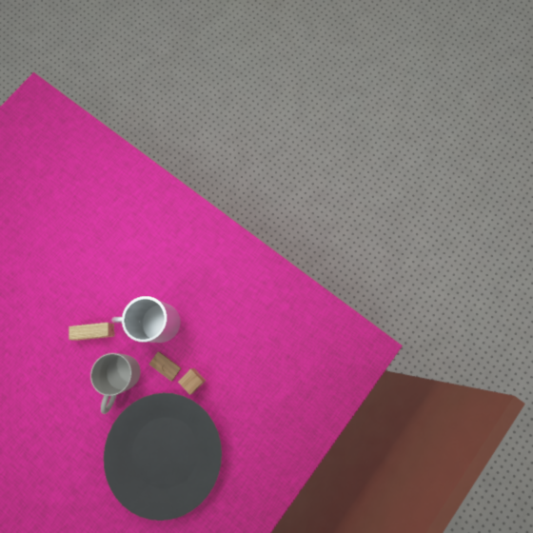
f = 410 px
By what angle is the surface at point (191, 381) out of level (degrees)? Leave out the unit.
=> 1
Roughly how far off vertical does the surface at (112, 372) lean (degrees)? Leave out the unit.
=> 89
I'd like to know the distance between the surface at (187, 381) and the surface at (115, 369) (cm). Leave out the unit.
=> 17
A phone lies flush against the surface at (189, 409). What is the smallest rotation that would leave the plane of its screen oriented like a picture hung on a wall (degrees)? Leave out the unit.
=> 64
